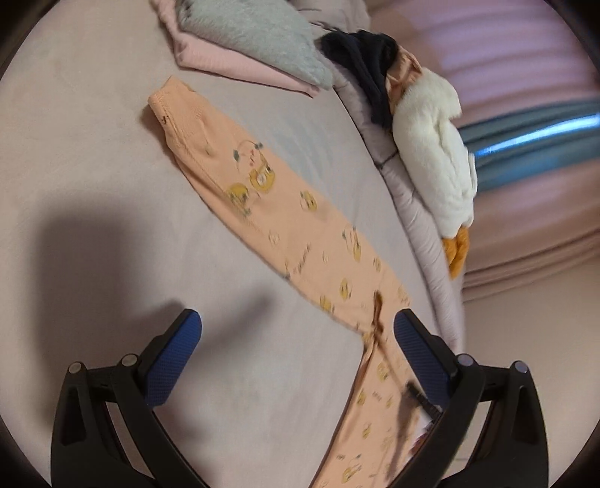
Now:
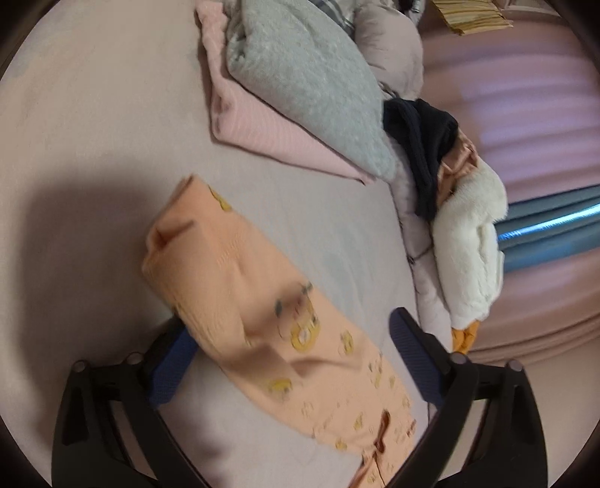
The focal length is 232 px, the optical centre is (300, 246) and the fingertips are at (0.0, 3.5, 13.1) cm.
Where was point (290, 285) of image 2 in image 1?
[244, 142]
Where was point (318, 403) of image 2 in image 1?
[285, 237]
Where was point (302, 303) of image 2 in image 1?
[255, 155]
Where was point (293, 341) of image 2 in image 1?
[252, 181]
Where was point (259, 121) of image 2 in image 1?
[207, 51]
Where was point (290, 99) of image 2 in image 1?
[226, 35]
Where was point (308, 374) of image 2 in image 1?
[270, 211]
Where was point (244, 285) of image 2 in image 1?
[207, 132]
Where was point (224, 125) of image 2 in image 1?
[184, 56]
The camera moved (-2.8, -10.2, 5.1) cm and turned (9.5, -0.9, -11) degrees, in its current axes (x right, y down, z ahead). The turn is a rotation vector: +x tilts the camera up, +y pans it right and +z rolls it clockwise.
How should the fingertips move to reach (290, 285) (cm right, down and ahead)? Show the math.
In image 1: (244, 142)
Lens distortion: too large to triangulate
Depth by eye ≈ 16.6 cm
Right of the camera = (x − centre x) × depth / focal length = (290 − 300) × 16.6 / 232 = -0.7 cm
Down from the camera = (y − centre y) × depth / focal length = (285 − 246) × 16.6 / 232 = 2.8 cm
From the fingertips = (right, down, depth) − fingertips = (-0.7, 2.8, 16.6) − (0.0, 3.5, 13.1) = (-0.7, -0.7, 3.5) cm
Between the fingers? no
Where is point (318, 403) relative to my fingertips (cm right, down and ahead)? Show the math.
In image 1: (285, 237)
Lens distortion: too large to triangulate
Depth by eye ≈ 16.8 cm
Right of the camera ≈ 1.6 cm
Down from the camera ≈ 13.7 cm
From the fingertips = (right, down, depth) − fingertips = (1.6, 13.7, 16.8) − (0.0, 3.5, 13.1) = (1.6, 10.2, 3.7) cm
Between the fingers? no
